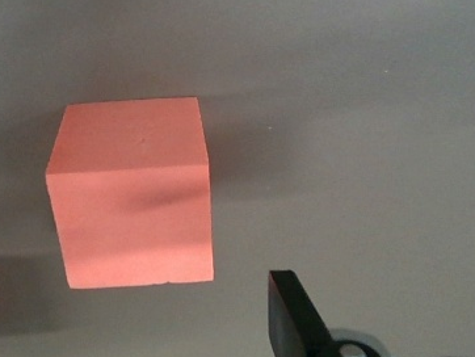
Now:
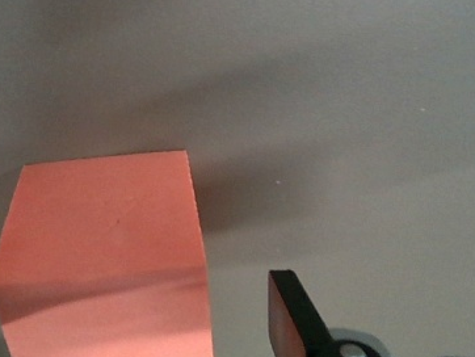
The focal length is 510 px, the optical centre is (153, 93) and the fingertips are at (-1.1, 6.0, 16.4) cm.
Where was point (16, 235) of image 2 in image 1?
[65, 147]
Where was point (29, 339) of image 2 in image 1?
[73, 224]
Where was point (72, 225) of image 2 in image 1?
[107, 142]
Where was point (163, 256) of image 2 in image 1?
[177, 160]
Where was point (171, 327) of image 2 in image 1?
[180, 220]
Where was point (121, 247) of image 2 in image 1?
[145, 154]
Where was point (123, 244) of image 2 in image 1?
[146, 152]
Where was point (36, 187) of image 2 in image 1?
[78, 118]
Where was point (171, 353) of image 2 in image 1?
[179, 243]
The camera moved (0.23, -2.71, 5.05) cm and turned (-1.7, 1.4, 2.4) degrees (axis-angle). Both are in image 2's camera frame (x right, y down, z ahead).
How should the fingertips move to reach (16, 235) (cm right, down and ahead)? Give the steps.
In image 1: (65, 147)
Lens distortion: small
Corrected for the turn = (65, 147) rotated by (1.7, -1.4, -2.4) degrees = (54, 136)
Disparity in y = 136 − 235 = -99 px
Pixels from centre = 136 − 93 = 43 px
Depth = (focal length × move down − pixels from centre × move ahead) ÷ disparity = (510 × (-2.71) − 43 × 5.05) ÷ (-99) = (-1382.1 − 217.15) ÷ (-99) = -1599.25 ÷ (-99) = 16.2 cm
Right of the camera = (x − centre x) × depth ÷ focal length = (16 − 153) × 16.2 ÷ 510 = -4.4 cm
Down from the camera = (y − centre y) × depth ÷ focal length = (235 − 93) × 16.2 ÷ 510 = 4.5 cm
From the fingertips = (right, down, depth) − fingertips = (-4.4, 4.5, 16.2) − (-1.1, 6.0, 16.4) = (-3.3, -1.5, -0.2) cm
Would the fingertips close on that exact spot? maybe
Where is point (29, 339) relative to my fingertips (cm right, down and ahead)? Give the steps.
In image 1: (73, 224)
Lens distortion: small
Corrected for the turn = (73, 224) rotated by (1.7, -1.4, -2.4) degrees = (66, 212)
Disparity in y = 212 − 339 = -127 px
Pixels from centre = 212 − 93 = 119 px
Depth = (focal length × move down − pixels from centre × move ahead) ÷ disparity = (510 × (-2.71) − 119 × 5.05) ÷ (-127) = (-1382.1 − 600.95) ÷ (-127) = -1983.05 ÷ (-127) = 15.6 cm
Right of the camera = (x − centre x) × depth ÷ focal length = (29 − 153) × 15.6 ÷ 510 = -3.8 cm
Down from the camera = (y − centre y) × depth ÷ focal length = (339 − 93) × 15.6 ÷ 510 = 7.5 cm
From the fingertips = (right, down, depth) − fingertips = (-3.8, 7.5, 15.6) − (-1.1, 6.0, 16.4) = (-2.7, 1.5, -0.8) cm
Would the fingertips close on that exact spot? maybe
